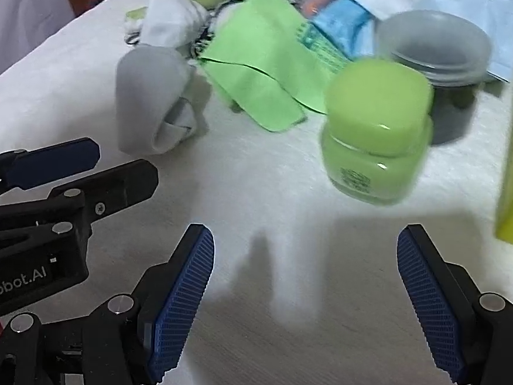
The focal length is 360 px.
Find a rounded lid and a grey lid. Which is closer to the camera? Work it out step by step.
Rounded lid: at (376, 129), depth ≈ 15.0 cm
Grey lid: at (434, 50), depth ≈ 18.9 cm
Compare the depths: 15.0 < 18.9
Closer: rounded lid
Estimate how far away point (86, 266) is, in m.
0.096
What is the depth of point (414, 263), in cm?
9.8
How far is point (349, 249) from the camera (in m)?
0.171
